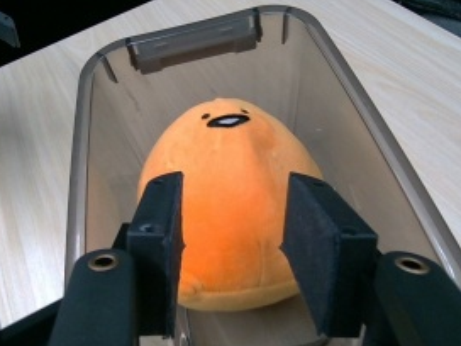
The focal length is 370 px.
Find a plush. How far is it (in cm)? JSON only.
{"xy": [229, 167], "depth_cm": 20.8}
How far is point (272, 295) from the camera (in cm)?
20.7
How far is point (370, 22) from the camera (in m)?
0.435
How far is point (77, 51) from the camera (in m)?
0.495
